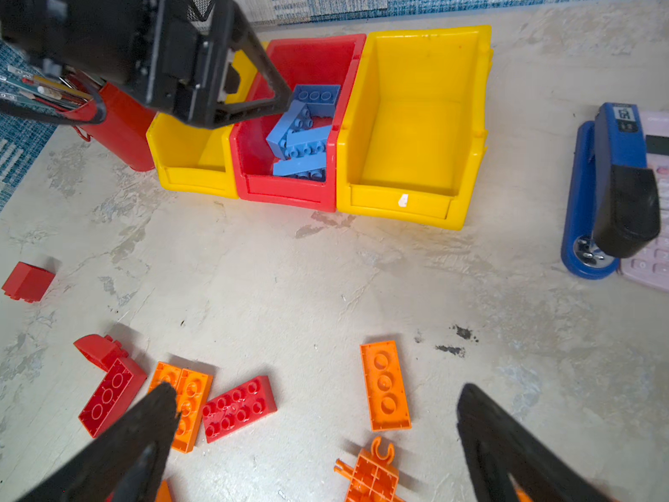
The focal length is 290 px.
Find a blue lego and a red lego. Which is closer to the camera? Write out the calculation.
Blue lego: pixel (320, 96), depth ≈ 37.1 cm
Red lego: pixel (243, 405), depth ≈ 26.6 cm
Comparison: 26.6 < 37.1
Closer: red lego
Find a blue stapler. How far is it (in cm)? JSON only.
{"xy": [612, 213], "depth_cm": 20.8}
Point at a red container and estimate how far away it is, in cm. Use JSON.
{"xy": [308, 60], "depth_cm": 35.0}
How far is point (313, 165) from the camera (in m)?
0.319
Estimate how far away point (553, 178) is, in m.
0.283
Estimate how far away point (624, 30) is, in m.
0.322
